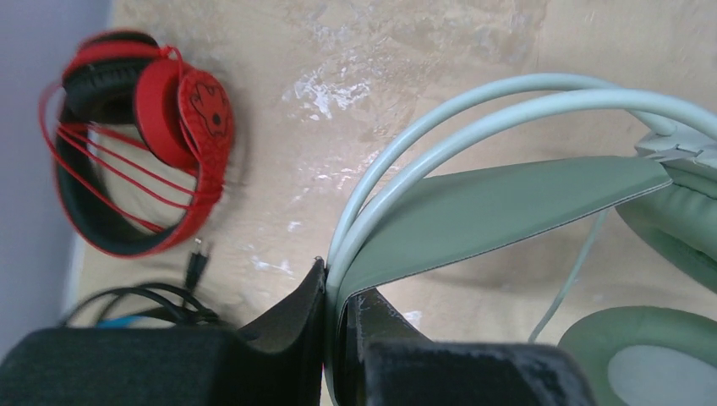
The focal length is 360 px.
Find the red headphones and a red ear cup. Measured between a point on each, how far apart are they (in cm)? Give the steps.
Red headphones: pixel (130, 86), depth ≈ 26.6 cm
Red ear cup: pixel (157, 117), depth ≈ 25.7 cm
Offset in the image plane ≈ 3.6 cm
Depth offset = 26.6 - 25.7 = 0.9 cm
Total distance = √(offset in the image plane² + depth offset²) = √(3.6² + 0.9²) = 3.7 cm
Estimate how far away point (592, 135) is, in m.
0.289
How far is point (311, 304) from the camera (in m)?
0.099
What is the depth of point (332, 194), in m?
0.323
